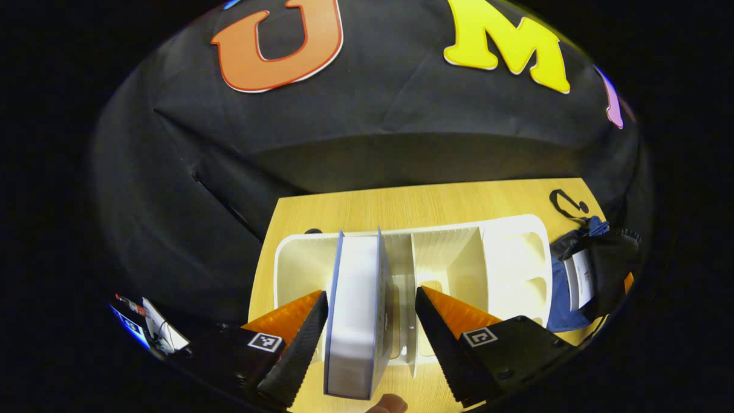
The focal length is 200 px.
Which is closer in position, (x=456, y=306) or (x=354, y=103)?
(x=456, y=306)

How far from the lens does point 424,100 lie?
0.212 m

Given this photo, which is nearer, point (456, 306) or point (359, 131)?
point (456, 306)

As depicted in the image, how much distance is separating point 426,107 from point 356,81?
100 mm

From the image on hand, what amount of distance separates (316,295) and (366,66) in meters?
0.280

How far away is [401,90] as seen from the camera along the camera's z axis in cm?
20.4

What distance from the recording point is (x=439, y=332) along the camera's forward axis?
84mm

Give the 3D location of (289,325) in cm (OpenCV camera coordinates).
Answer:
(-4.4, 7.6, 8.4)

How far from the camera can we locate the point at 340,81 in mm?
198

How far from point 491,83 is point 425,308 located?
12.12 inches

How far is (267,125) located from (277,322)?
0.294 meters

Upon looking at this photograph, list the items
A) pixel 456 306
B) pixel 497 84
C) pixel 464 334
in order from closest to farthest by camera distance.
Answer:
pixel 464 334 → pixel 456 306 → pixel 497 84

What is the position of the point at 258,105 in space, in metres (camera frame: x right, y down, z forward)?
(-0.163, -0.171, 0.218)

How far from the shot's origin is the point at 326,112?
23.6 cm

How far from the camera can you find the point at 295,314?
9.7 centimetres

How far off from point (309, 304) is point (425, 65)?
303 mm

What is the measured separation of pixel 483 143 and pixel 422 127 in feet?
0.366

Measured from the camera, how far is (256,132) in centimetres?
26.1

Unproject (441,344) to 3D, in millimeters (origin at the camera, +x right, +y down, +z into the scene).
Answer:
(41, 89, 77)

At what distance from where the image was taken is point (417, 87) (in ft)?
0.650

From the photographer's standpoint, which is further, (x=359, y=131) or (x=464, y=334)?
(x=359, y=131)

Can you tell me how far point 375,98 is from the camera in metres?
0.216

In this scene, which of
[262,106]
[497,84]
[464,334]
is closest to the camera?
[464,334]
